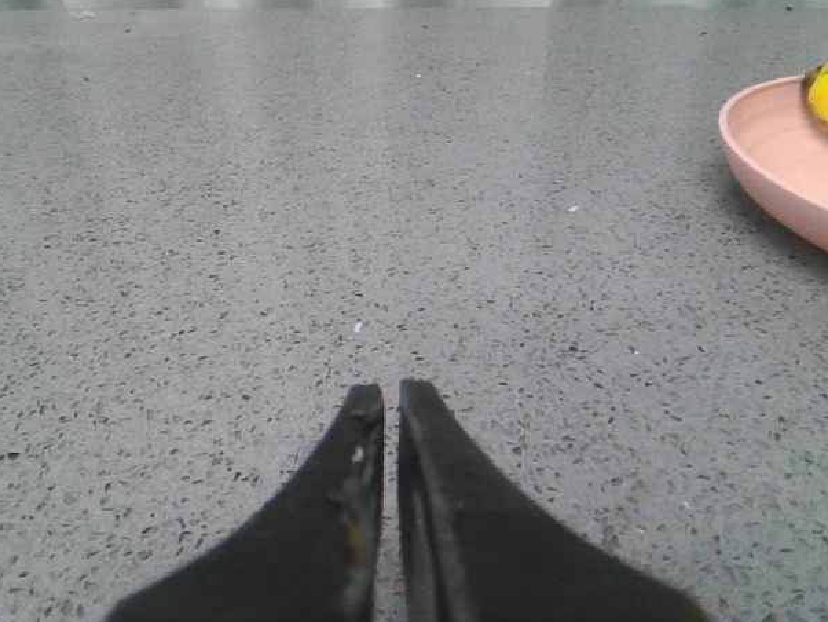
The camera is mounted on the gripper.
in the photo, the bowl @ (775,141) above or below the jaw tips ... above
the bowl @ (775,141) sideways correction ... right: 7 in
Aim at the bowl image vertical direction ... up
